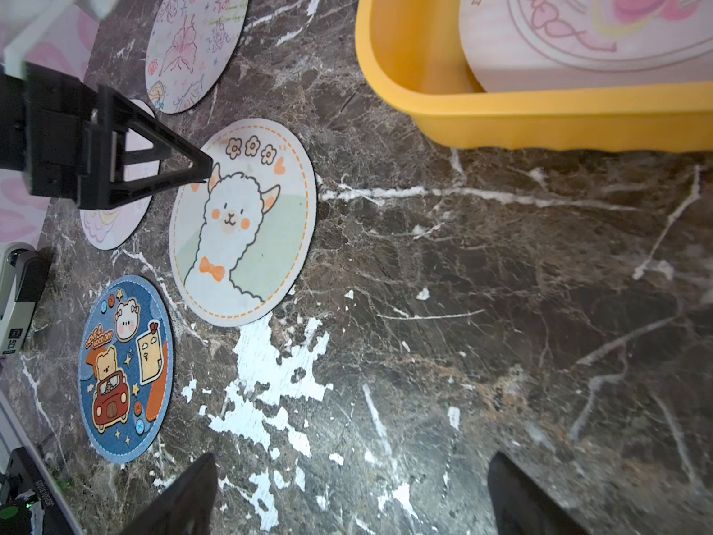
Which would be closer to the fingertips, the butterfly coaster located at (x=196, y=45) or the alpaca coaster located at (x=243, y=223)?
the alpaca coaster

What move in the plane at right angles to the fingers makes the tool tip face the pink coaster located at (x=623, y=36) head-on? In centimetres, please. A rough figure will do. Write numbers in words.
right twelve centimetres / up eleven centimetres

Do you know how far the fingertips are from the blue-rimmed coaster located at (x=126, y=369)? In centimetres, please. A rough figure will do. Write numbers in words.
thirty-four centimetres

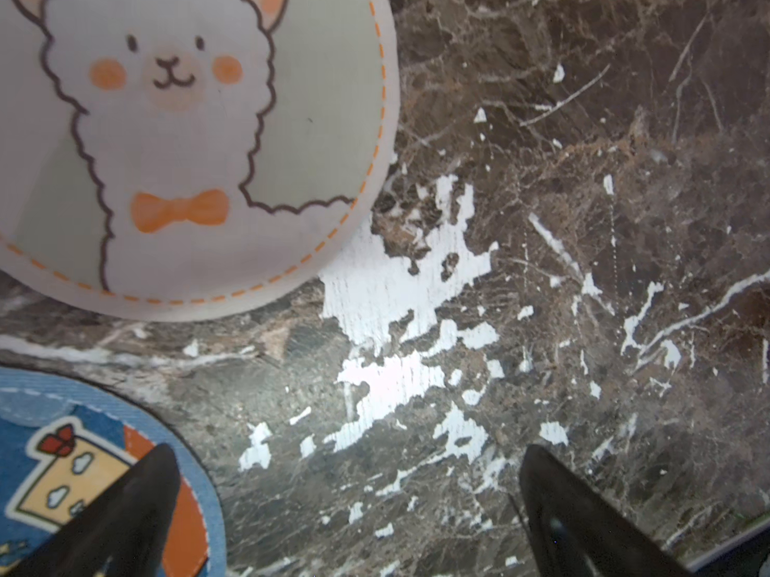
What move in the plane at right angles to the fingers makes the tool tip face the alpaca coaster located at (x=160, y=112) head-on? In centimetres, please. A rough figure will do. Write numbers in words.
left seven centimetres / up eight centimetres

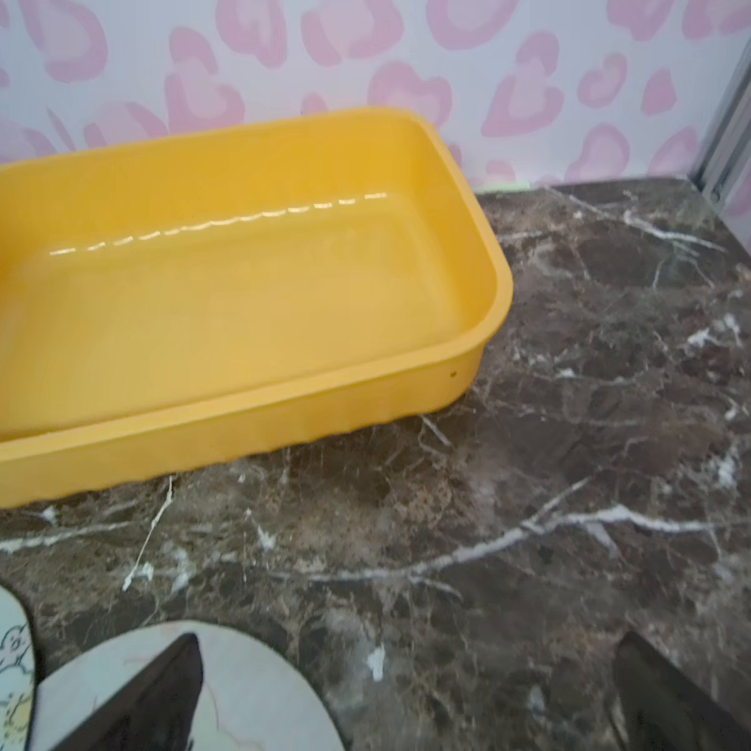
What move in the plane at right angles to the fingers makes the tool tip face the pale pink coaster located at (x=251, y=690) head-on? In centimetres, please. A rough figure will do. Write numbers in words.
left seven centimetres / down ten centimetres

